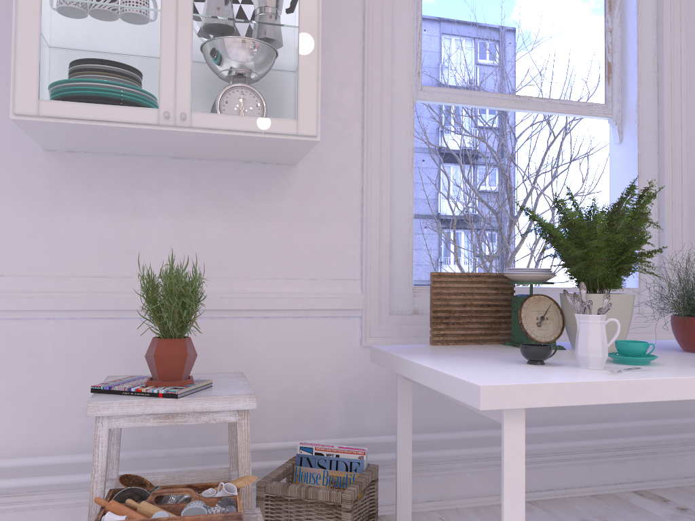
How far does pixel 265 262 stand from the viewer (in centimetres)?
211

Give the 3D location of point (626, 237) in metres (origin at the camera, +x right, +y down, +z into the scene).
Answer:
(0.79, -0.07, 1.71)

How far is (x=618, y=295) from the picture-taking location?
1785 mm

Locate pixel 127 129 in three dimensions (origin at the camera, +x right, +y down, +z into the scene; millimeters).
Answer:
(-607, -361, 1665)

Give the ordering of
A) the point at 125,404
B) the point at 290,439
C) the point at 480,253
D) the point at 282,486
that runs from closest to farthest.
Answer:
the point at 125,404 < the point at 282,486 < the point at 290,439 < the point at 480,253

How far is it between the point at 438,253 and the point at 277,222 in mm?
3940

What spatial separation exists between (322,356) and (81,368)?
796 millimetres

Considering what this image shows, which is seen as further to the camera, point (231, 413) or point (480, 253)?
point (480, 253)

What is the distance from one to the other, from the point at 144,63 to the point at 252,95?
0.99 feet

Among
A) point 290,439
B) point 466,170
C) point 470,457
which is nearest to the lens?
point 290,439

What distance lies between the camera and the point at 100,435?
4.68 ft

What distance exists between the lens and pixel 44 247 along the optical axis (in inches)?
75.7

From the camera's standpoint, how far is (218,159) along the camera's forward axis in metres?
2.06

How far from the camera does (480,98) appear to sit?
2.49 metres

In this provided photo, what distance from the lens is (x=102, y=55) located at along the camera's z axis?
1.61m

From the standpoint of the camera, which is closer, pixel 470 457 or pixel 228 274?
pixel 228 274

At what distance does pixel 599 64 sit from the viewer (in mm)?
2667

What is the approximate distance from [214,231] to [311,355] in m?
0.55

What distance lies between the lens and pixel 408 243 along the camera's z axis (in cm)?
229

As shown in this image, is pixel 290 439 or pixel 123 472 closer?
pixel 123 472

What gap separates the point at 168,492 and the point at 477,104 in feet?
6.17

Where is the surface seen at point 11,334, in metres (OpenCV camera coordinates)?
(-1.06, 0.23, 1.89)

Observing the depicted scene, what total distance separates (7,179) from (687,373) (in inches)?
78.6
